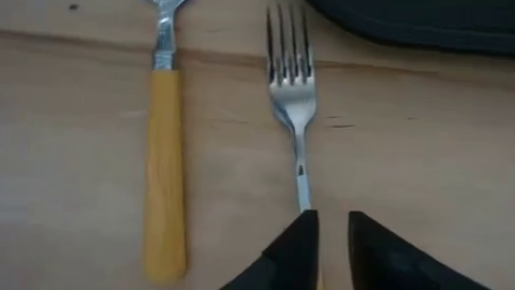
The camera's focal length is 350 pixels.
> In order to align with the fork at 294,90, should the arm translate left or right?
left
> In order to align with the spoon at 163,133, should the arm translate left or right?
left
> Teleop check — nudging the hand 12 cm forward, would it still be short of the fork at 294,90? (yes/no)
no
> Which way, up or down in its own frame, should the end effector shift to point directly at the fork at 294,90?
up
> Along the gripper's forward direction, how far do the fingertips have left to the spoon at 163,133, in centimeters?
roughly 5.1 cm
